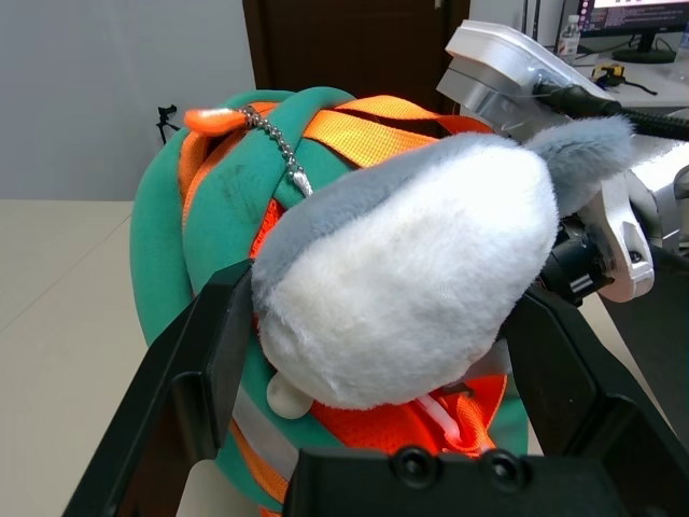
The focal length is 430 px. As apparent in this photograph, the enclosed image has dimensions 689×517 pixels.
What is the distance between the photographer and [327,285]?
0.11 m

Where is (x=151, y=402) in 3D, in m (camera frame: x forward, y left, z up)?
(0.076, 0.035, -0.025)

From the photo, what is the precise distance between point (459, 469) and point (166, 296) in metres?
0.12

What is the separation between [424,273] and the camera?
0.332 ft

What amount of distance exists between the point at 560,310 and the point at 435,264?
3.2 cm

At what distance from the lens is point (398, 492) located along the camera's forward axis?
61mm

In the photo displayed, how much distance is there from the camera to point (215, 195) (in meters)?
0.14

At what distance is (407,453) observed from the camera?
0.210 ft

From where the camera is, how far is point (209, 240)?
13.8cm

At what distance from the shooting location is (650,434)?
0.07m

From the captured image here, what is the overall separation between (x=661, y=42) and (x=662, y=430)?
2041 mm

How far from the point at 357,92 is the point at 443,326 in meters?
2.03

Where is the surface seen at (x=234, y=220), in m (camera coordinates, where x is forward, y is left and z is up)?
(0.138, 0.036, 0.013)

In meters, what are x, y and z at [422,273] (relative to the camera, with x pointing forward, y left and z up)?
(0.101, -0.019, -0.003)

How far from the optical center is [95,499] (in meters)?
0.06

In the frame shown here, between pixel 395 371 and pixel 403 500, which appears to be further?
pixel 395 371

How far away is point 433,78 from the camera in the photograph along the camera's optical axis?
6.226ft
